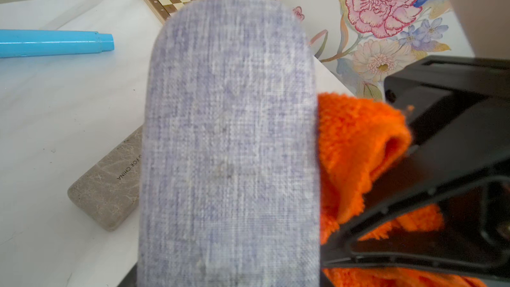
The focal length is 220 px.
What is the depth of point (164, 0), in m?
0.472
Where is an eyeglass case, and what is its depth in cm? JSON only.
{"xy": [227, 154], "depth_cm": 6.4}
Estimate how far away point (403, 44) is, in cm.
52.0
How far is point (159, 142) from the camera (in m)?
0.068
